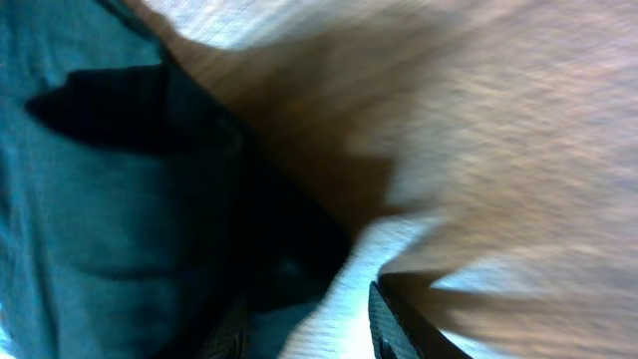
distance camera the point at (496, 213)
2.8 inches
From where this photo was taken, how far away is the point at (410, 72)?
2.9 inches
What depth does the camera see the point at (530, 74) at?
2.4 inches
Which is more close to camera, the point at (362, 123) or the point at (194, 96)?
The point at (362, 123)
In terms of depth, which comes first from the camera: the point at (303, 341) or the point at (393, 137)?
The point at (393, 137)
